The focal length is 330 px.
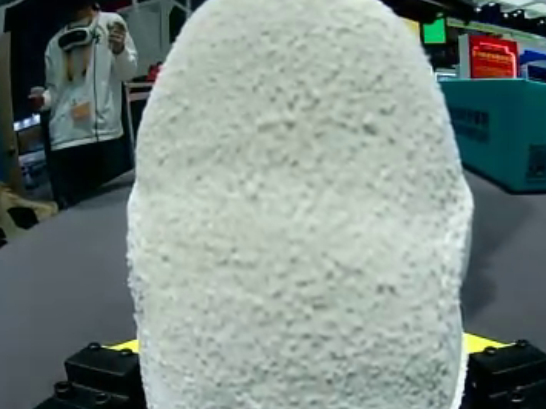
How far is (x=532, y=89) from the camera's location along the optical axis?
27.0 cm

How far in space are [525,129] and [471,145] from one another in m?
0.13

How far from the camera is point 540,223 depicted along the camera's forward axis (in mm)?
233

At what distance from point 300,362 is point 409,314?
1.9 cm

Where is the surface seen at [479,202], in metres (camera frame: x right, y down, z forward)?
(0.221, -0.004, 0.302)

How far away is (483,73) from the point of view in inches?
215.12

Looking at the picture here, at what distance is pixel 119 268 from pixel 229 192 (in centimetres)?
22.1

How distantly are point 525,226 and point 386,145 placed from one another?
0.28 metres

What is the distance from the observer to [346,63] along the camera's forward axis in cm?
5.1

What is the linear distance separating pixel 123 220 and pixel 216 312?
33.3 cm

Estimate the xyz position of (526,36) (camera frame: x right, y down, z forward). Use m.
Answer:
(5.677, -3.998, 5.039)

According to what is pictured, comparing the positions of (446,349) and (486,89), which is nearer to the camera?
(446,349)

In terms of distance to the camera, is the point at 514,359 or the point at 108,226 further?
the point at 108,226

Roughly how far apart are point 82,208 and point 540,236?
54.0cm

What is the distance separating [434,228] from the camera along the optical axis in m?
0.05

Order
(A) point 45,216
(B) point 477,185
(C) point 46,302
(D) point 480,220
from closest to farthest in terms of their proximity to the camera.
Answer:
1. (C) point 46,302
2. (D) point 480,220
3. (B) point 477,185
4. (A) point 45,216

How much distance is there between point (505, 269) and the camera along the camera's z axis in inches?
6.91

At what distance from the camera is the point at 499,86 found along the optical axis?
0.33 m

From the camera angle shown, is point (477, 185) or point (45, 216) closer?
point (477, 185)

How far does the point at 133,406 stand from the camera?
6.3 cm

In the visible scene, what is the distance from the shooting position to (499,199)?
0.31 m

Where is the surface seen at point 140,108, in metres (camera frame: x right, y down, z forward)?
(-0.913, -0.655, 2.039)

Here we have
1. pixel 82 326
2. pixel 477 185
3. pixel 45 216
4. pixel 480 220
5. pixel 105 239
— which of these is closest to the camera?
pixel 82 326
